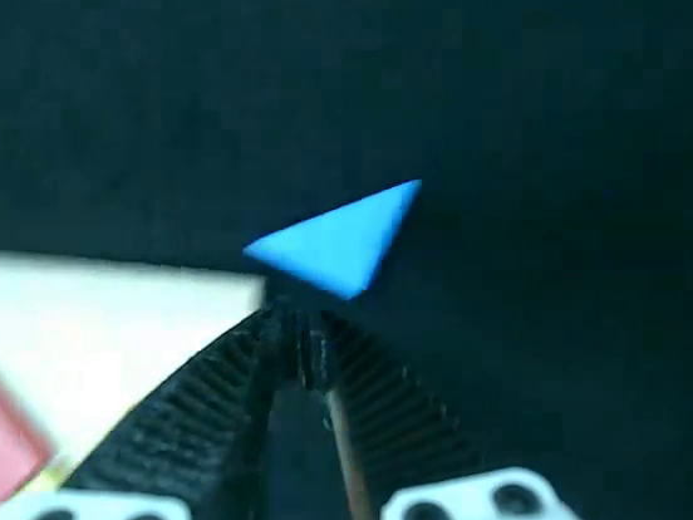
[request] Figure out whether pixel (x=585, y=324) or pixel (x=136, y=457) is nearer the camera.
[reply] Pixel (x=136, y=457) is nearer.
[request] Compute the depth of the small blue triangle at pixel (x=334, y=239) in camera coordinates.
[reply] The camera is 0.16 m from the small blue triangle at pixel (x=334, y=239).
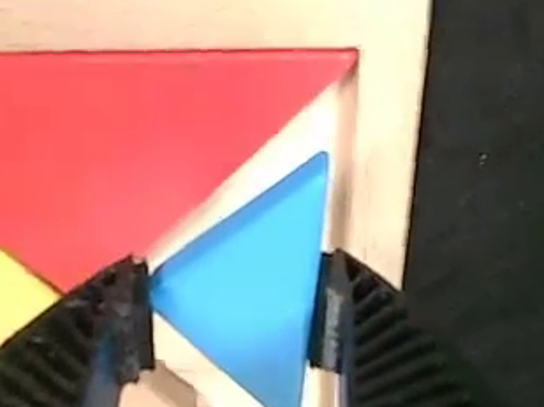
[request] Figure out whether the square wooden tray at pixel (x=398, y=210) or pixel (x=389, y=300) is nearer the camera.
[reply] Pixel (x=389, y=300) is nearer.
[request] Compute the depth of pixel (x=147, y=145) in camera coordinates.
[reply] The camera is 0.14 m from pixel (x=147, y=145).
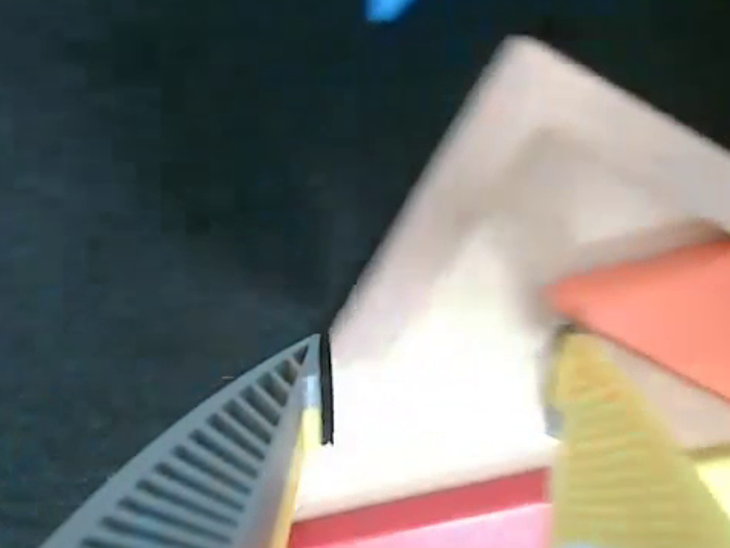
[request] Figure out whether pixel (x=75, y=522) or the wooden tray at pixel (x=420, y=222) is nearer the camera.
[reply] Pixel (x=75, y=522) is nearer.
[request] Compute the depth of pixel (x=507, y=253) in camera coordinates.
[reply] The camera is 0.13 m from pixel (x=507, y=253).
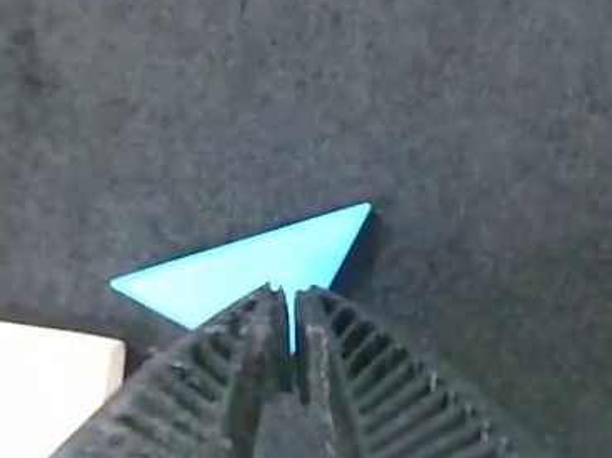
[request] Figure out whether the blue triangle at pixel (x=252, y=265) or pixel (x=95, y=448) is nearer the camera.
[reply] Pixel (x=95, y=448) is nearer.
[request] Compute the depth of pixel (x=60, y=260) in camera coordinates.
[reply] The camera is 0.15 m from pixel (x=60, y=260).
